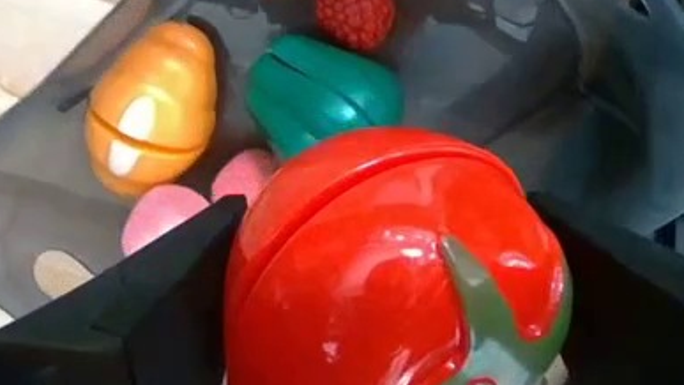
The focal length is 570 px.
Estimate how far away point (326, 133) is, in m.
0.18
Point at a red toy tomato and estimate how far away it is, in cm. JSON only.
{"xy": [400, 267], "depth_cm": 7.2}
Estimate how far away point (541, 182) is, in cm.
23.5
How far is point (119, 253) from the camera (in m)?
0.23
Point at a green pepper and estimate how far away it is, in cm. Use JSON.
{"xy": [313, 99], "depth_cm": 18.1}
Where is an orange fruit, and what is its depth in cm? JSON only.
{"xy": [154, 119], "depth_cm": 19.7}
